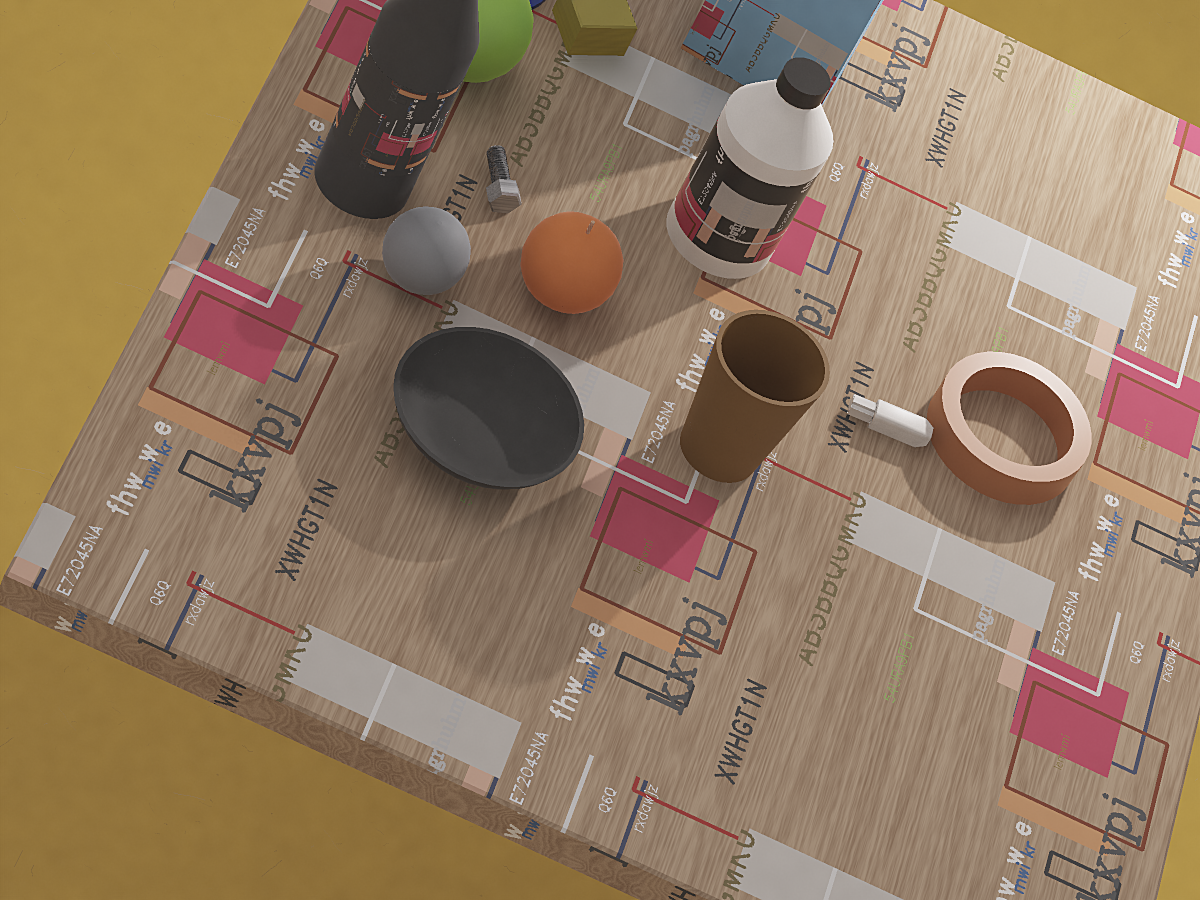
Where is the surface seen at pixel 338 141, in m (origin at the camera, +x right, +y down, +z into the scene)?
(-0.155, -0.183, 2.361)

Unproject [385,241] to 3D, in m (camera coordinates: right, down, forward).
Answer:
(-0.126, -0.123, 2.344)

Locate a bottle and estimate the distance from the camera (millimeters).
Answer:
(753, 172), 2391 millimeters

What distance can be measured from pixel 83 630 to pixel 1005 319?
26.50 inches

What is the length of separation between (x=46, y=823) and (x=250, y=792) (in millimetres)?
160

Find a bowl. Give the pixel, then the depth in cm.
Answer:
(488, 408), 232.6 cm

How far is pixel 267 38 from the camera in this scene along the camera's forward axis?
342.4 cm

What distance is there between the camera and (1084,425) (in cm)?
245.5

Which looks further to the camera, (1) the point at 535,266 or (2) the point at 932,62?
(2) the point at 932,62

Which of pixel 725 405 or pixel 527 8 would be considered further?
pixel 527 8

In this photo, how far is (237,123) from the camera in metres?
3.351

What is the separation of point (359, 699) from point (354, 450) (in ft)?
0.565

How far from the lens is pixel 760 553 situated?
2.334 metres

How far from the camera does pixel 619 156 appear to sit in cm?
249.5

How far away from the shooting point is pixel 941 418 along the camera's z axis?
2425 millimetres

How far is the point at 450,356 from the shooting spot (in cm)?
232.7

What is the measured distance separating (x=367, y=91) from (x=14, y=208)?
3.124 feet

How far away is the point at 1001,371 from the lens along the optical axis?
246.5 cm

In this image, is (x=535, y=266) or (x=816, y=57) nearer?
(x=535, y=266)
